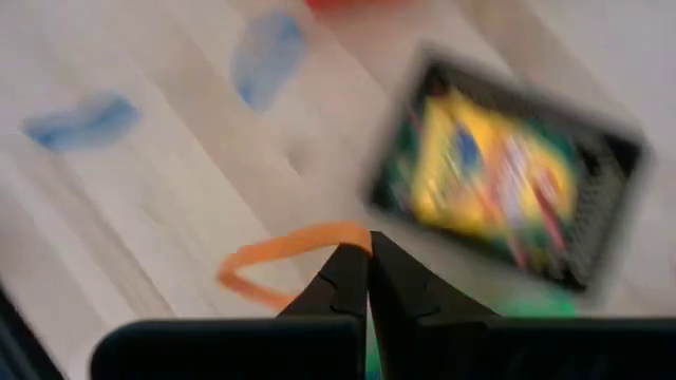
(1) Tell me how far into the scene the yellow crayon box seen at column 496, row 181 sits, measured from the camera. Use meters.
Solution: 0.220 meters
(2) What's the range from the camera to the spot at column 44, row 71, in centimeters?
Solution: 28.4 centimeters
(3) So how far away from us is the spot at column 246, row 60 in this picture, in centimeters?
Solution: 28.1 centimeters
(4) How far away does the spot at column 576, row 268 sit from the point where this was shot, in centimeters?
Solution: 21.9 centimeters
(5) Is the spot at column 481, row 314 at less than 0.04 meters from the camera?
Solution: no
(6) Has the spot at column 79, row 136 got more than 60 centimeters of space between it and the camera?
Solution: no
